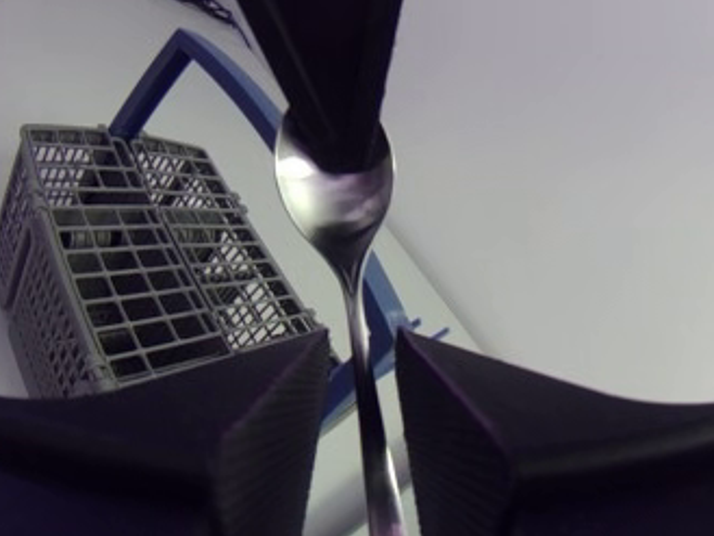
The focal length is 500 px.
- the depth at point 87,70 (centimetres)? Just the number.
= 50.8
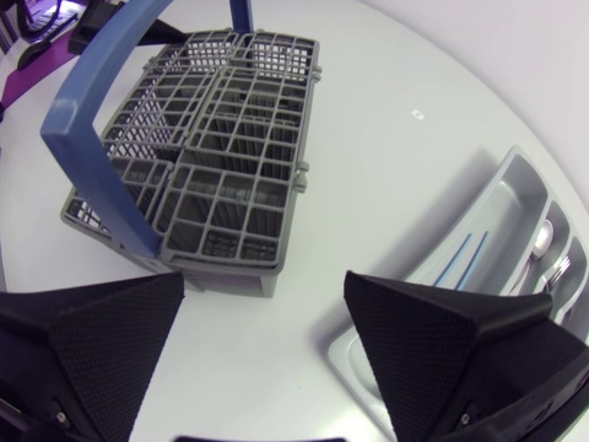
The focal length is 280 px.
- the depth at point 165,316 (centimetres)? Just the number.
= 9.4
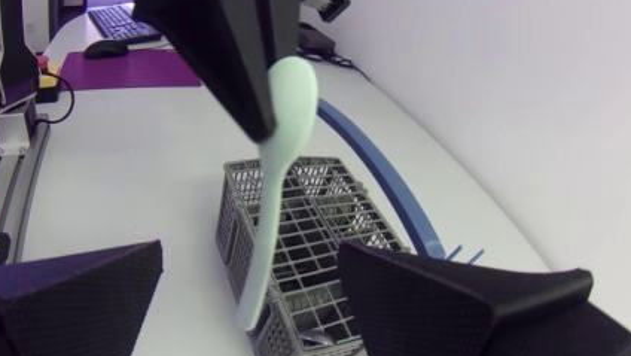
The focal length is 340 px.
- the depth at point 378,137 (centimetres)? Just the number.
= 76.9
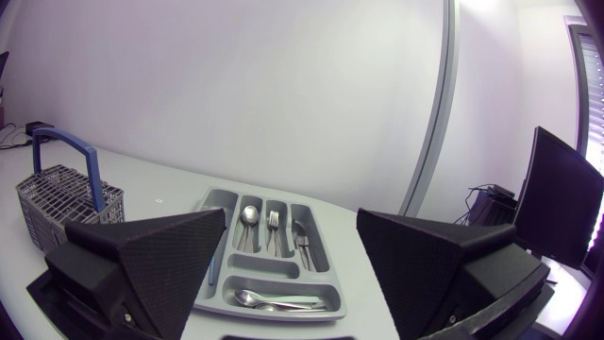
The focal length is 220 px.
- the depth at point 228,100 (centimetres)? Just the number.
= 71.5
